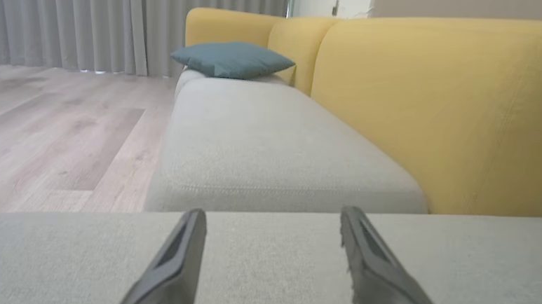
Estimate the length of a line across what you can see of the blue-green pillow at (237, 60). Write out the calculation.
Actual span ≈ 64.1 cm
Edges: (172, 55), (295, 65)
Span in the image = √((295 - 172)² + (65 - 55)²) = 123 px
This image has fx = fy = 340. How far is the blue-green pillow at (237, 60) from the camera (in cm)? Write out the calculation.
Distance = focal length · actual span / span in the image = 340 · 64.1 / 123 = 177.2 cm
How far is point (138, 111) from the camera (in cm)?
221.1
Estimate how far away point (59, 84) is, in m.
2.658
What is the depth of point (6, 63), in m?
3.202
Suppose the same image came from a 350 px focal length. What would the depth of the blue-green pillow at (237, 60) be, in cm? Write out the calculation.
Distance = focal length · actual span / span in the image = 350 · 64.1 / 123 = 182.4 cm
